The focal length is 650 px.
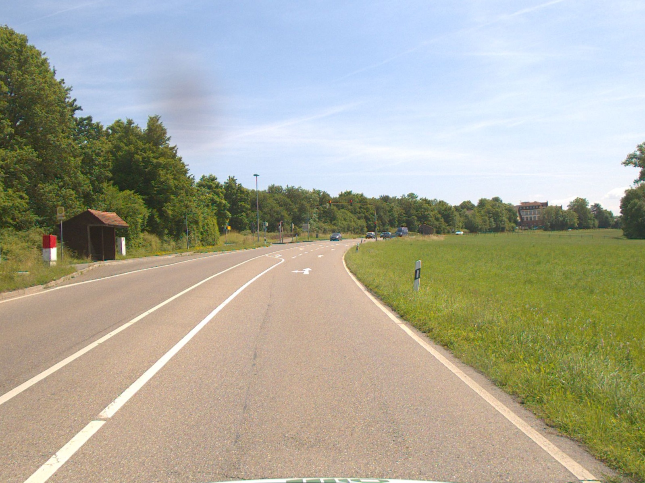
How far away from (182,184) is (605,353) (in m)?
61.8

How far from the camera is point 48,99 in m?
38.6

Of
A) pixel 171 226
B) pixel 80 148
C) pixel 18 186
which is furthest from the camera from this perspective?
pixel 171 226

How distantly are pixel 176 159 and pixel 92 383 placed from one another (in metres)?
62.2

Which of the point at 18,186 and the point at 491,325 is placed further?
the point at 18,186

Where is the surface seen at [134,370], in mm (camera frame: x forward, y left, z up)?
(7215, 2102, -1379)

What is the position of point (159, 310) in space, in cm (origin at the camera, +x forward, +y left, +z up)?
(1325, 334, -135)

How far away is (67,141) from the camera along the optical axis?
4123 centimetres

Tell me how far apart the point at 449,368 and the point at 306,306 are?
23.1 feet

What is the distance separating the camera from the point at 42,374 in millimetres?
7034

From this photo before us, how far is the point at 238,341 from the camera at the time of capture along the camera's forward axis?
946 centimetres

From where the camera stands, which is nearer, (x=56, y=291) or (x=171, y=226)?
(x=56, y=291)

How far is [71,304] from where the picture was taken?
14.1 m

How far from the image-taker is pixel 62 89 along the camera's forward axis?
39794 millimetres

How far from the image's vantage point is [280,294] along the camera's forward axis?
17.2 metres

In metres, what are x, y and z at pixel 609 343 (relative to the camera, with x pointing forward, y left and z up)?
(7.91, -3.43, -1.17)

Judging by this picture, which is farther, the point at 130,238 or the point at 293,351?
the point at 130,238

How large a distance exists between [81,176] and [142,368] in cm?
3767

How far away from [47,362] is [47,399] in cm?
186

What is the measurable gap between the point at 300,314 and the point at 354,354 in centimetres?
424

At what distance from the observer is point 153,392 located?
627cm

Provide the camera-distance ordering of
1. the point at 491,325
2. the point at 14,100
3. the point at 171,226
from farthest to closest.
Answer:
the point at 171,226
the point at 14,100
the point at 491,325

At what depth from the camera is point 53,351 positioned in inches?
332
